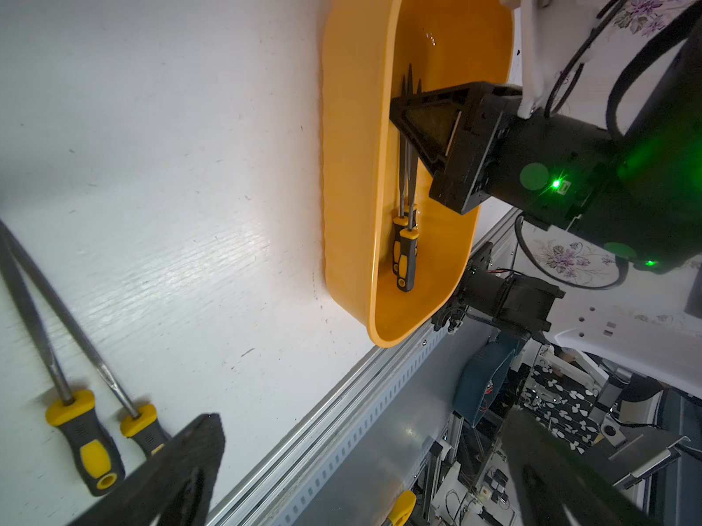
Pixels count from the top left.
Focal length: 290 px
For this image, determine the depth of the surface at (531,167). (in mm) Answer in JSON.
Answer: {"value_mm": 171}
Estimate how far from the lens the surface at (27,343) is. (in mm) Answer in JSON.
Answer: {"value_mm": 134}
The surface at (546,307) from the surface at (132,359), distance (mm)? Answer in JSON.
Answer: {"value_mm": 477}
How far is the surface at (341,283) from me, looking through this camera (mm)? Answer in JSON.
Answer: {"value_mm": 229}
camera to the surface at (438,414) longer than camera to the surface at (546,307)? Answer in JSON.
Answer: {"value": true}
